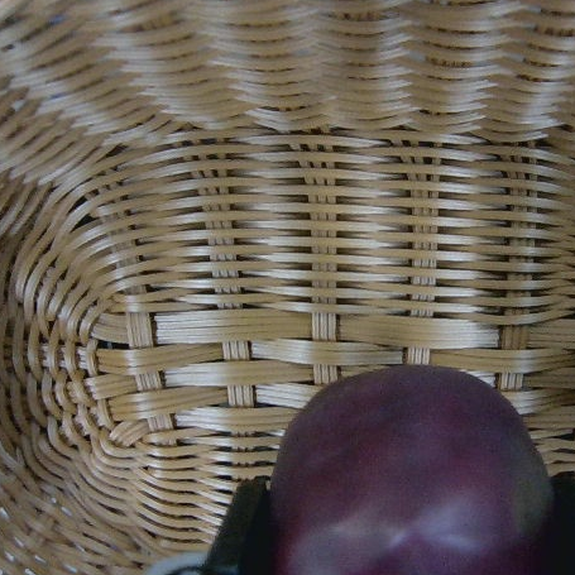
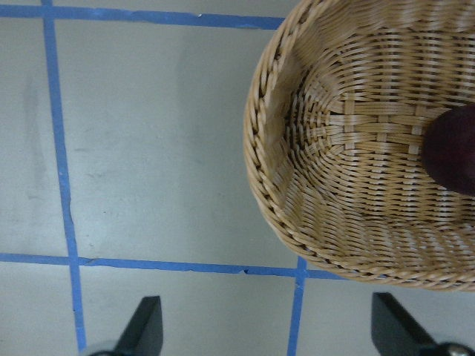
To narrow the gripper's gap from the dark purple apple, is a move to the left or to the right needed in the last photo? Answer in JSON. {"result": "right"}
